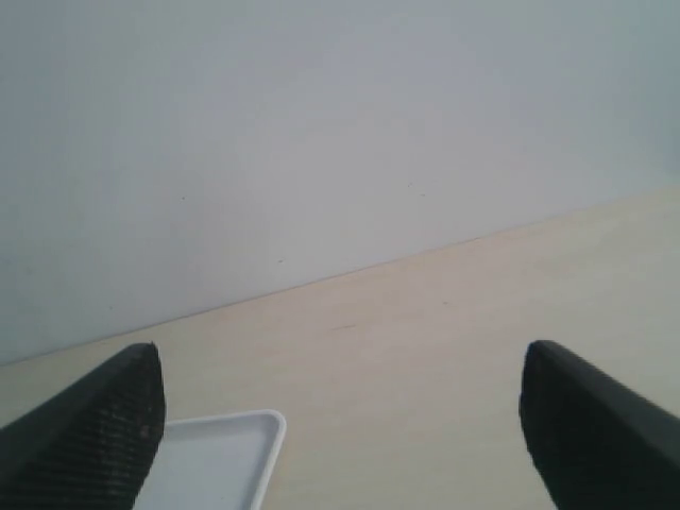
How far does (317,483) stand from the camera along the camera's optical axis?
399mm

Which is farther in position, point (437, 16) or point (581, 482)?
point (437, 16)

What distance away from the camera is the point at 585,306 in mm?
508

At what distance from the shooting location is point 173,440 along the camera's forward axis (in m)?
0.49

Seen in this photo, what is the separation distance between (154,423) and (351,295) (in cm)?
55.3

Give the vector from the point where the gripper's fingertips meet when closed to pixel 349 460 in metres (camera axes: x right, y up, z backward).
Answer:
(0.007, -0.143, -0.291)

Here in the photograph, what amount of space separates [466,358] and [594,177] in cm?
34.7

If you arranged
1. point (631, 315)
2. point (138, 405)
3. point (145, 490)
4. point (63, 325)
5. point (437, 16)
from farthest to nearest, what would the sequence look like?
point (63, 325) → point (437, 16) → point (631, 315) → point (145, 490) → point (138, 405)

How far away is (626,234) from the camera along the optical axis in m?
0.62

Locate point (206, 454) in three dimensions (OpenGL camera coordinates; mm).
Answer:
(-115, -193, -463)

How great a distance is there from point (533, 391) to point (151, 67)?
0.61 metres

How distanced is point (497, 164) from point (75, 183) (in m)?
0.54

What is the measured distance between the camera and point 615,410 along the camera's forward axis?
0.284ft

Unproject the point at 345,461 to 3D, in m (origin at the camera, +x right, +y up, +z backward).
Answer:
(0.006, -0.177, -0.411)

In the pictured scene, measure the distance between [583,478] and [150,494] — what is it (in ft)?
1.41

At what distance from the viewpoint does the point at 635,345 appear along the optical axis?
43.9 cm

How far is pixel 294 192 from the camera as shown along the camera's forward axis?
68.2 centimetres

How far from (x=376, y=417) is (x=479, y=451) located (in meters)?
0.10

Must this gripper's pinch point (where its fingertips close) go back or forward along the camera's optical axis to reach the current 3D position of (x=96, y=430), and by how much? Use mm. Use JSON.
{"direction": "back", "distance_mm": 29}

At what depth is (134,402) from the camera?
105 millimetres

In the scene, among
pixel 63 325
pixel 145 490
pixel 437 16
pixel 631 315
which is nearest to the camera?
pixel 145 490

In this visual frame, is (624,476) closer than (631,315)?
Yes

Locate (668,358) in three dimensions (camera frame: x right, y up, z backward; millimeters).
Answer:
(260, -98, -415)

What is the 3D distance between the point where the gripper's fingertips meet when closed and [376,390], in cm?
37.7

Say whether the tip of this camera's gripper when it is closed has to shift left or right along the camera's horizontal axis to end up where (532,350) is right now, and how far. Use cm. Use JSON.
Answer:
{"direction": "right", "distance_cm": 4.1}

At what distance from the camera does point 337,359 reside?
0.54 meters

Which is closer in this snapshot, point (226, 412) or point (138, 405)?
point (138, 405)
